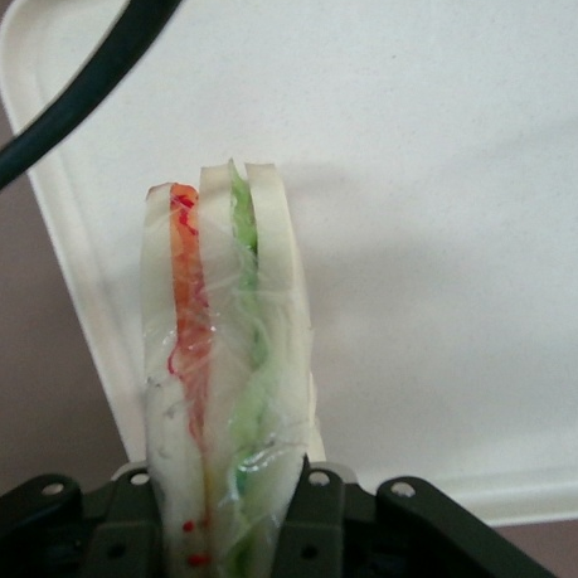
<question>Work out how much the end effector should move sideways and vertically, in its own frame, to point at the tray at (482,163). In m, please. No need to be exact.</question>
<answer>right: 0.09 m and up: 0.09 m</answer>
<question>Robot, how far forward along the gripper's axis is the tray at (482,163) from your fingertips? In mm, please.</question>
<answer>43 mm</answer>
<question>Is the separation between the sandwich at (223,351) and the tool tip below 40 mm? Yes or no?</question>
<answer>no</answer>
